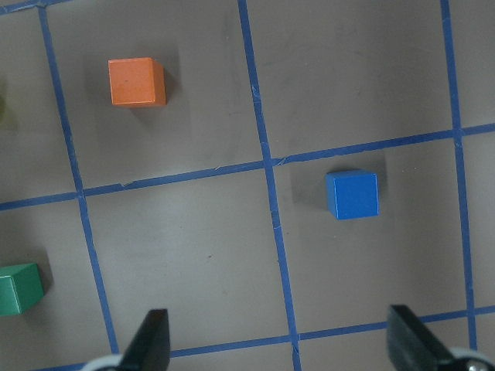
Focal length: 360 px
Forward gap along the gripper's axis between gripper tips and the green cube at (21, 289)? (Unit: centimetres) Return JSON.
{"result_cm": 27.2}

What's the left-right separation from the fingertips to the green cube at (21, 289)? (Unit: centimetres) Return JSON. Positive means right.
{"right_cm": -29.5}

